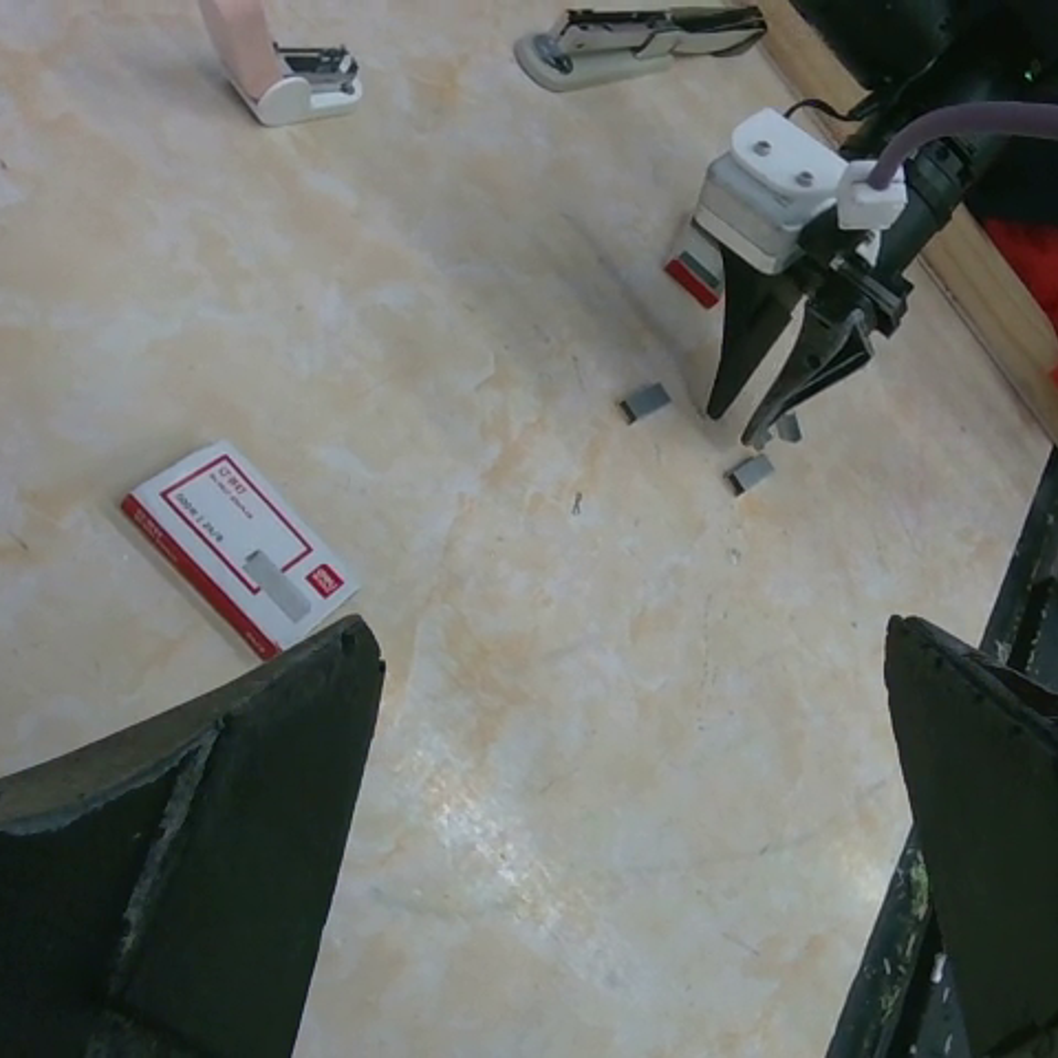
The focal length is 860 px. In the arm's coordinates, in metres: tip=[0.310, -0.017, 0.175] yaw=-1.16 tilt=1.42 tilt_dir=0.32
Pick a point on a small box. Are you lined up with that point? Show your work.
Small box: at (208, 512)
Spot straight below the gripper: (353, 815)
Offset right in the image: about -0.067 m
Offset up in the image: about 0.082 m
Image right, in the arm's axes = (cos(yaw), sin(yaw)) = (cos(-1.16), sin(-1.16)) = (0.399, -0.917)
Image up, in the arm's axes = (-sin(yaw), cos(yaw)) = (0.917, 0.399)
Move = offset right * image right + offset up * image up = -0.067 * (0.399, -0.917) + 0.082 * (0.917, 0.399) = (0.048, 0.094) m
New position = tip + move = (0.310, -0.017) + (0.048, 0.094) = (0.358, 0.077) m
Distance to move = sqrt(0.048^2 + 0.094^2) = 0.106 m
Lined up (within 0.02 m)? 0.106 >= 0.02, so no
